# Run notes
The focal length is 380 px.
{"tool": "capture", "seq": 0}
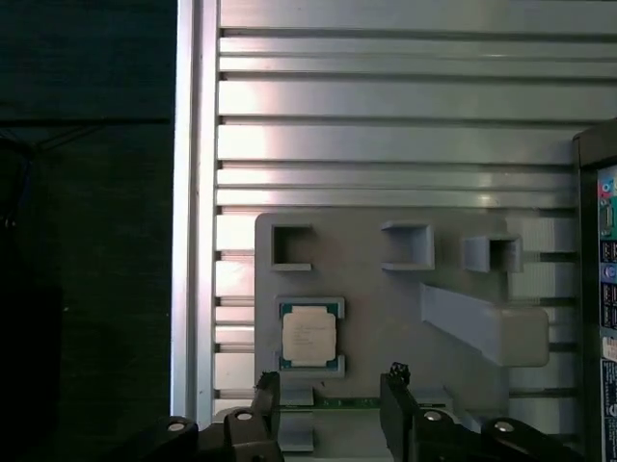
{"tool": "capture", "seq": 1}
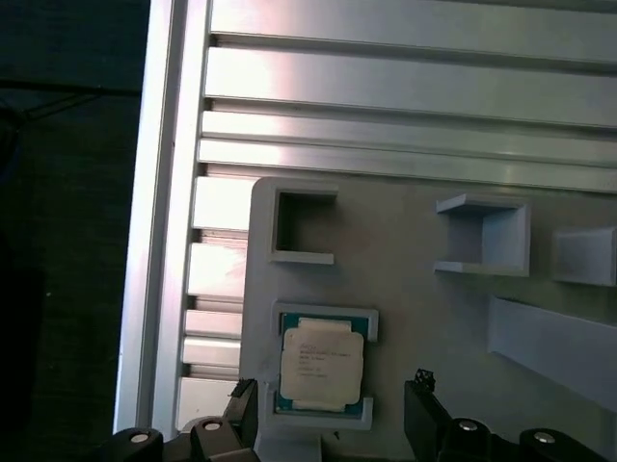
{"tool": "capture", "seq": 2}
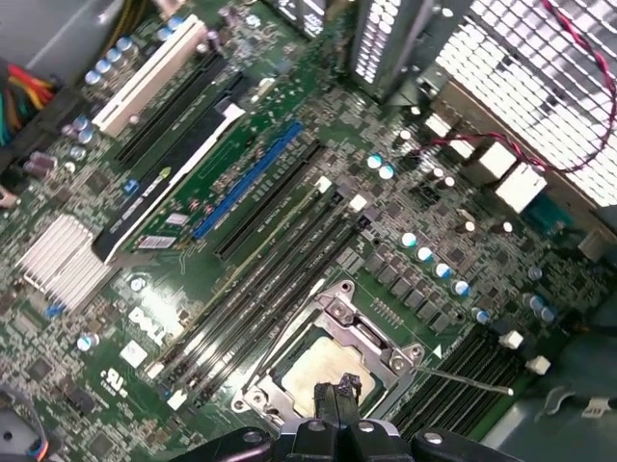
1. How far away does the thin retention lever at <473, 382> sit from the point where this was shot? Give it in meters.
0.222 metres, roughly.
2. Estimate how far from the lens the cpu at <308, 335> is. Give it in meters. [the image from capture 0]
Estimated at 0.309 metres.
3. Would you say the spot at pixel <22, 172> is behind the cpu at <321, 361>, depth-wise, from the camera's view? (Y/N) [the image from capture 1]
Y.
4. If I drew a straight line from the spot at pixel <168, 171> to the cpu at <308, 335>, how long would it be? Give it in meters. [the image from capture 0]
About 1.011 metres apart.
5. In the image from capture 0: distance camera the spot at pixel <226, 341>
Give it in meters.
About 0.331 metres from the camera.
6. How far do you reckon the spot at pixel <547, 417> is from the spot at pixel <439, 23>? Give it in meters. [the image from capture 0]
0.363 metres or so.
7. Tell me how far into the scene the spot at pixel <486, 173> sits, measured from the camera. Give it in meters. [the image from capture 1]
Close to 0.229 metres.
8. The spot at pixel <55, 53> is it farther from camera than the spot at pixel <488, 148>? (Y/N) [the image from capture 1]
Y.
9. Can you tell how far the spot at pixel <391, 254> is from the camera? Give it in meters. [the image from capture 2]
0.228 metres.
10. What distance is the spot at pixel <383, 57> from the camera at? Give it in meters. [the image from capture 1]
Around 0.232 metres.
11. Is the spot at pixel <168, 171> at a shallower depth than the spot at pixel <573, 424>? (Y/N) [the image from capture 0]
N.
